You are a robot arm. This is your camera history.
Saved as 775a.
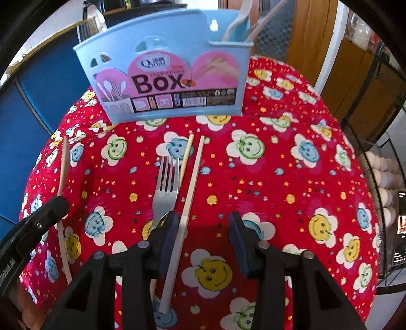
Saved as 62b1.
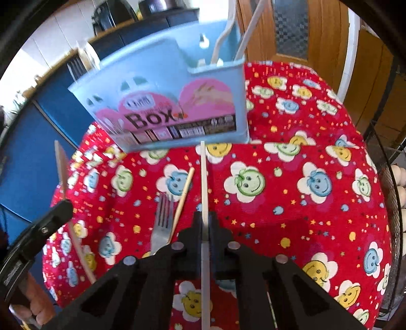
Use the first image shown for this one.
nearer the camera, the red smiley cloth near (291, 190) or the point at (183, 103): The red smiley cloth near (291, 190).
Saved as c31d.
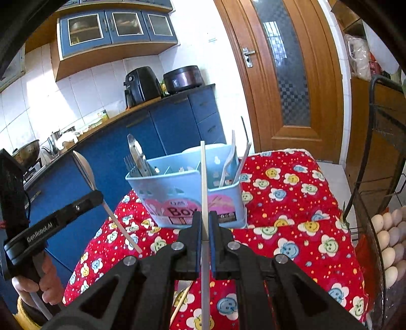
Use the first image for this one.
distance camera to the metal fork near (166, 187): 13.8 centimeters.
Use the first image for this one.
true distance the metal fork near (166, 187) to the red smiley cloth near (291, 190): 11.8 centimeters.
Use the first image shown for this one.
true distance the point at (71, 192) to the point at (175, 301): 17.1 centimeters.
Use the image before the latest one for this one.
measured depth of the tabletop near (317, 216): 11.2 centimeters.
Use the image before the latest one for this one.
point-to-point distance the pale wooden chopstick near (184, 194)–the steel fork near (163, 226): 3.9 centimeters.
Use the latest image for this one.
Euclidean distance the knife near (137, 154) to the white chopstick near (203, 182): 19.5 centimeters.
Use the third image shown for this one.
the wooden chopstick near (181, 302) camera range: 17.0 centimeters.
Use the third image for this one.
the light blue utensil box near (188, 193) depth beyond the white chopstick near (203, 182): 8.3 centimeters.
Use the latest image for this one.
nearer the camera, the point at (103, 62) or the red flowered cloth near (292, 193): The red flowered cloth near (292, 193).
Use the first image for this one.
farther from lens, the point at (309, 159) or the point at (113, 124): The point at (113, 124).
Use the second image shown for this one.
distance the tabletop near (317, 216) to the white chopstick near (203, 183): 11.4 centimeters.
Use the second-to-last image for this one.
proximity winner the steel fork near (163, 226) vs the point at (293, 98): The steel fork near (163, 226).
